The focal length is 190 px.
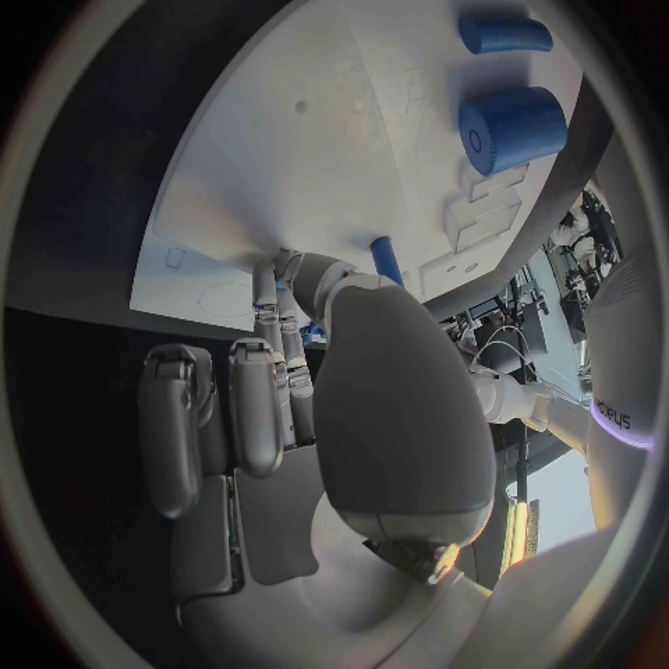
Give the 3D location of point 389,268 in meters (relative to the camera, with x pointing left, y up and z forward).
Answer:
(-0.041, 0.036, 0.124)

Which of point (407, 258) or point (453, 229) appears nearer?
point (453, 229)

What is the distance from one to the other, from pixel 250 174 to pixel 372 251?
9.4 centimetres

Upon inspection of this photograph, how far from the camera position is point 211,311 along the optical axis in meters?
0.18

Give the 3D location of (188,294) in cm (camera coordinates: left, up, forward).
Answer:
(13.1, 2.9, 14.5)

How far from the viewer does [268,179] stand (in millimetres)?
71

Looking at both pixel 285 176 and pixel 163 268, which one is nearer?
pixel 285 176

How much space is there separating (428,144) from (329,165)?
61mm

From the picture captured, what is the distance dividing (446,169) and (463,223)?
0.04 meters

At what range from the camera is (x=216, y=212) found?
74mm

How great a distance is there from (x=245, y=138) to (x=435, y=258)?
219 mm

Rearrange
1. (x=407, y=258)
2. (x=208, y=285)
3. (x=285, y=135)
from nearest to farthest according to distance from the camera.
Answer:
(x=285, y=135) → (x=208, y=285) → (x=407, y=258)

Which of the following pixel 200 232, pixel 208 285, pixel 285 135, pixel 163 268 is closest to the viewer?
pixel 285 135

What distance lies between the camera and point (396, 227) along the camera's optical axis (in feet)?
0.41

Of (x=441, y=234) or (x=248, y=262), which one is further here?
(x=441, y=234)

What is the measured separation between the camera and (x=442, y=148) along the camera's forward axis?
0.262 feet

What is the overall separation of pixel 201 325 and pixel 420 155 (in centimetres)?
25.3

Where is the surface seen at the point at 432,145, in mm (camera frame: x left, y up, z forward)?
(-59, 87, 78)

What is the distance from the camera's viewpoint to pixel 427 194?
0.369ft

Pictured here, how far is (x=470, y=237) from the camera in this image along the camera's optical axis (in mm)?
139

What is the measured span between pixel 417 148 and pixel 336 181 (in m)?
0.05

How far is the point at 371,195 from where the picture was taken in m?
0.10

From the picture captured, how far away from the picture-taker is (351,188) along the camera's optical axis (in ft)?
0.29
